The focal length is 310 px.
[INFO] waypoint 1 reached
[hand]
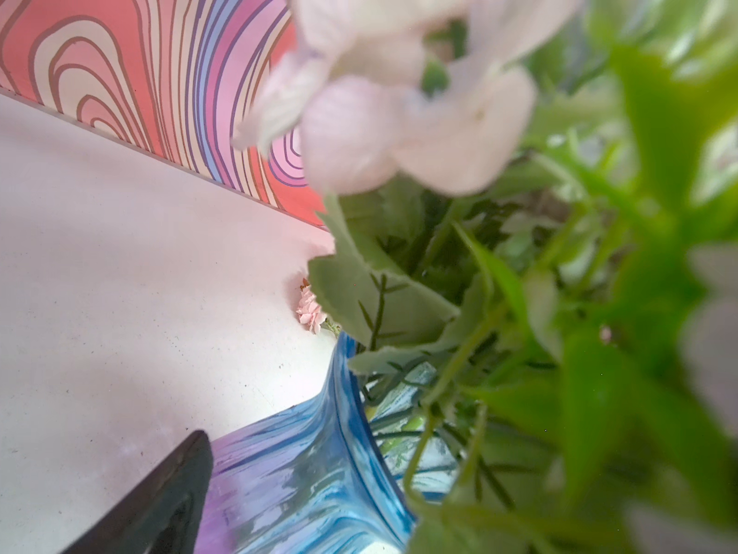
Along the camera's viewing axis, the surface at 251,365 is 33.8 centimeters out.
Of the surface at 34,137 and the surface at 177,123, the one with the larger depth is the surface at 177,123.
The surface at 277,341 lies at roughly 38.5 centimeters from the camera.
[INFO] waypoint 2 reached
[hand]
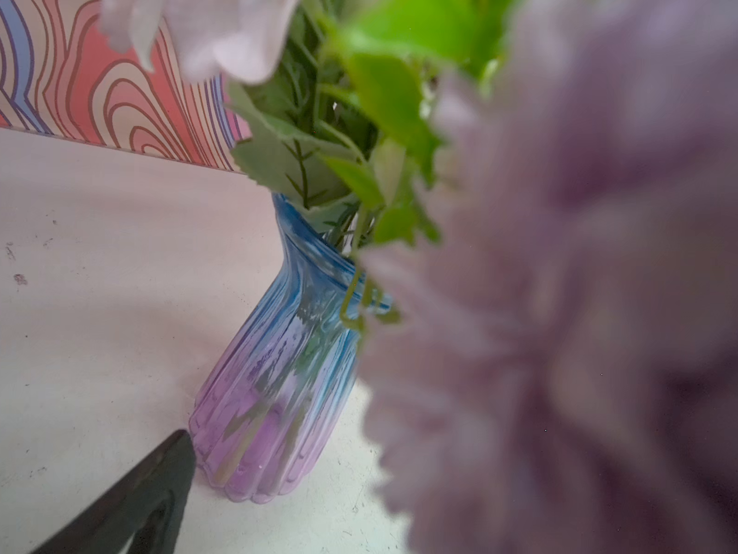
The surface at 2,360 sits 20.3 centimeters from the camera.
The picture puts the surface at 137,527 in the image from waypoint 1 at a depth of 5.8 centimeters.
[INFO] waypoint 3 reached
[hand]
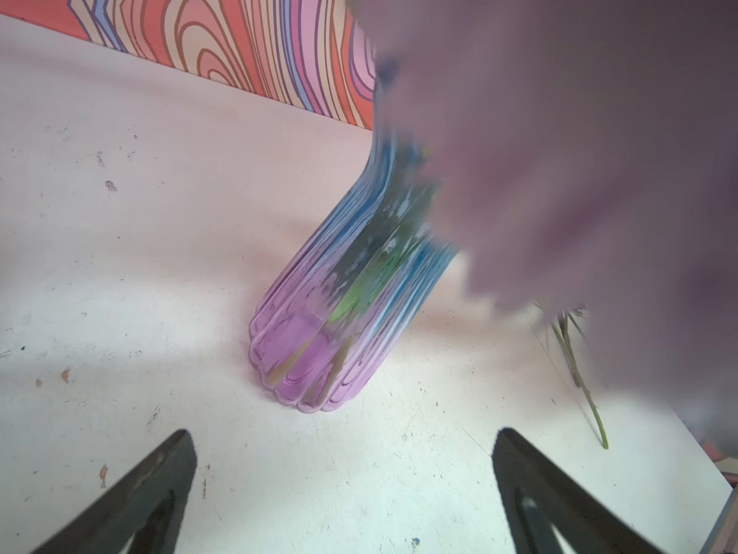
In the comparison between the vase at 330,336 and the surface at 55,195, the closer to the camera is the vase at 330,336.
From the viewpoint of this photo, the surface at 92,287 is 21.5 centimeters away.
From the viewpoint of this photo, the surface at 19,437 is 15.7 centimeters away.
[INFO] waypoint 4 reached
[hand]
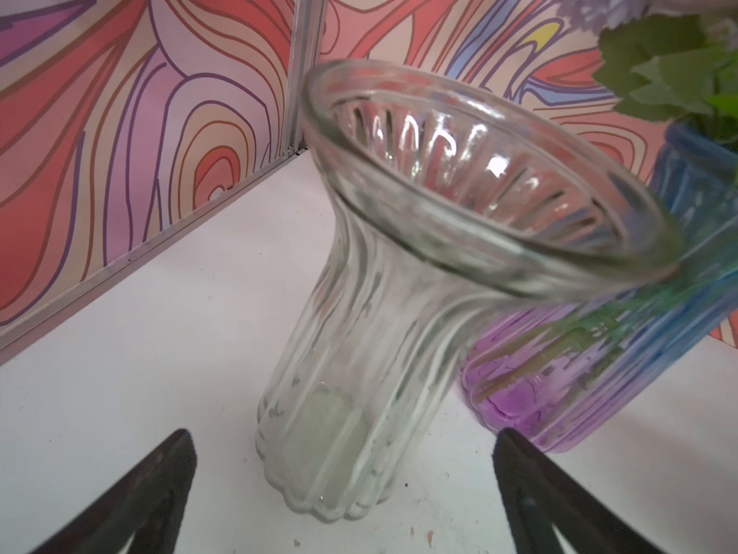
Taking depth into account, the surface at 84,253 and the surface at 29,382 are 13.5 centimeters apart.
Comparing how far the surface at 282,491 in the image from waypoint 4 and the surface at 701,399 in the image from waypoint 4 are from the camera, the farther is the surface at 701,399 in the image from waypoint 4.
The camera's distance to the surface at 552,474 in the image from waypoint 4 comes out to 7.6 centimeters.
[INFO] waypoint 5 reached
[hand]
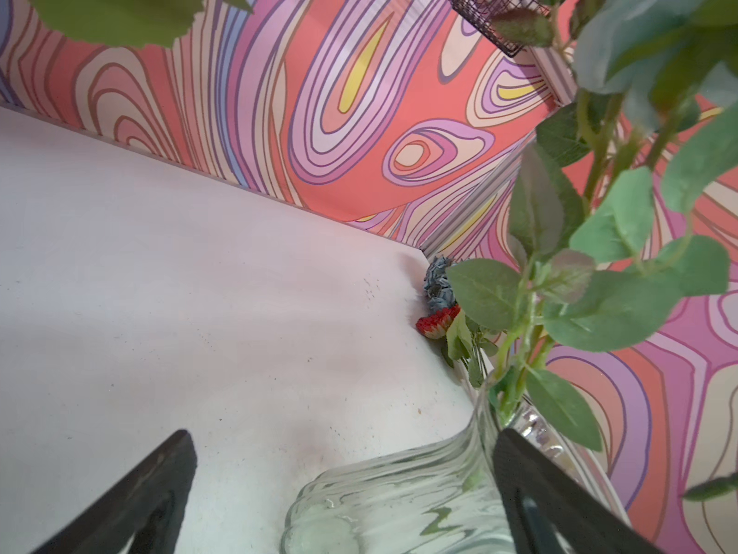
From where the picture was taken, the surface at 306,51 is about 44.5 centimeters away.
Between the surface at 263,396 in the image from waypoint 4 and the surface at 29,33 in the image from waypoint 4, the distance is 28.1 centimeters.
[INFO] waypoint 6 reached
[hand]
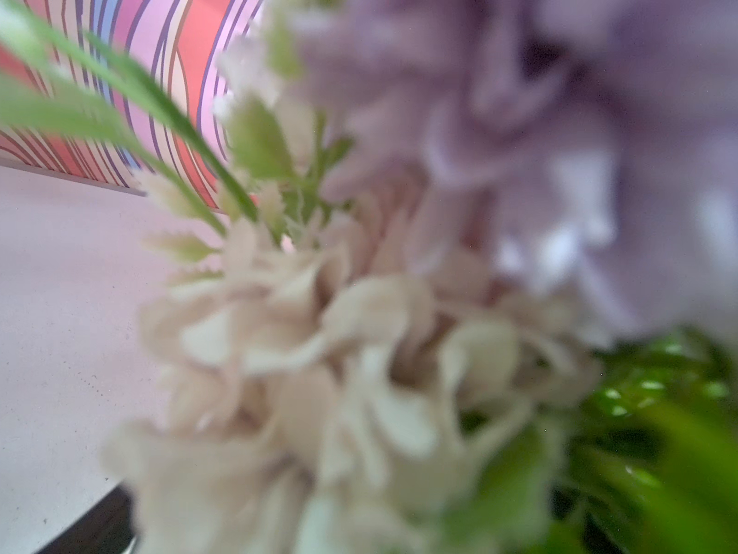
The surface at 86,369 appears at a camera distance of 25.5 centimeters.
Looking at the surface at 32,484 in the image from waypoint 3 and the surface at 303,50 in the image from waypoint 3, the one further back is the surface at 303,50 in the image from waypoint 3.
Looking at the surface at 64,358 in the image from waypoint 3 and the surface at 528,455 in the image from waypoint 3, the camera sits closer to the surface at 528,455 in the image from waypoint 3.
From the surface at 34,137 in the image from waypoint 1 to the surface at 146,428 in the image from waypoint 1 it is 31.5 centimeters.
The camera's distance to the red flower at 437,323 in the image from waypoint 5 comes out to 57.0 centimeters.
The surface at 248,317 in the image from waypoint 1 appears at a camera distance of 37.2 centimeters.
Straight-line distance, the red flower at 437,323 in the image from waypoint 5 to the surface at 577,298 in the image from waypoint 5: 44.5 centimeters.
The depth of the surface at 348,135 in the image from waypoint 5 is 57.0 centimeters.
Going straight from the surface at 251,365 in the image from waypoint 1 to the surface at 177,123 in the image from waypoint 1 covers 35.4 centimeters.
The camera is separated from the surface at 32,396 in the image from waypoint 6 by 22.1 centimeters.
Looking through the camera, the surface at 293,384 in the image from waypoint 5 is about 34.3 centimeters away.
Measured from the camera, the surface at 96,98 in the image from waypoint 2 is 39.8 centimeters away.
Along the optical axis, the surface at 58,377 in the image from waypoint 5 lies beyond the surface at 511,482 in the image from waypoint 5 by 12.5 centimeters.
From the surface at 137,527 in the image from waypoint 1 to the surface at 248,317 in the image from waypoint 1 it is 33.2 centimeters.
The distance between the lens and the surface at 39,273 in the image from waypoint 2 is 25.5 centimeters.
